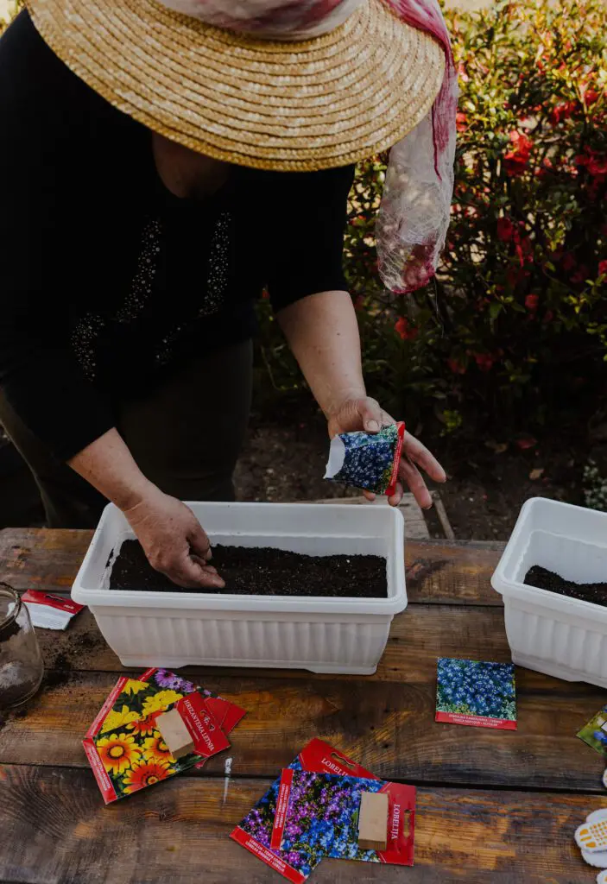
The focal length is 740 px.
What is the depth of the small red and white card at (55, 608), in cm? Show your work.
Endpoints: (21, 599), (82, 609)
Real size ≈ 11.9 cm
Apparent size = √((82 - 21)² + (609 - 599)²) = 62 px
Distance = focal length · real size / apparent size = 740 · 11.9 / 62 = 142.0 cm
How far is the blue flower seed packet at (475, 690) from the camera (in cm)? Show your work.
Endpoints: (435, 694), (516, 694)
Real size ≈ 13.5 cm
Apparent size = 516 - 435 = 81 px
Distance = focal length · real size / apparent size = 740 · 13.5 / 81 = 123.3 cm
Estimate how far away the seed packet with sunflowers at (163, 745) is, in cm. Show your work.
Endpoints: (92, 774), (244, 710)
Real size ≈ 26.0 cm
Apparent size = √((244 - 92)² + (774 - 710)²) = 165 px
Distance = focal length · real size / apparent size = 740 · 26.0 / 165 = 116.6 cm
